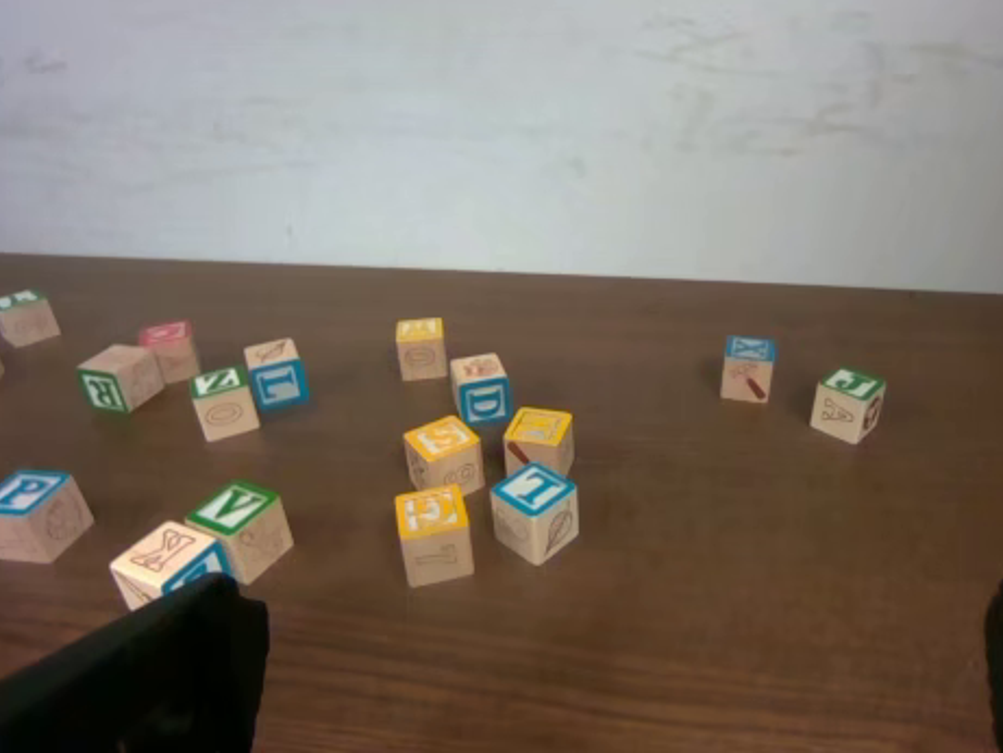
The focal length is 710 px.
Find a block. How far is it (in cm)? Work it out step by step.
Pixel: (33, 516)
Opposite edges: (7, 481), (60, 553)
Apparent size = sqrt((60 - 7)^2 + (553 - 481)^2) = 89 px
Actual size ≈ 4.2 cm
Distance from the camera = focal length * actual size / apparent size = 710 * 4.2 / 89 = 33.5 cm
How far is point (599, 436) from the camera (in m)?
0.424
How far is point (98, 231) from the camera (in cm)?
67.4
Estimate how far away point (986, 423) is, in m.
0.435
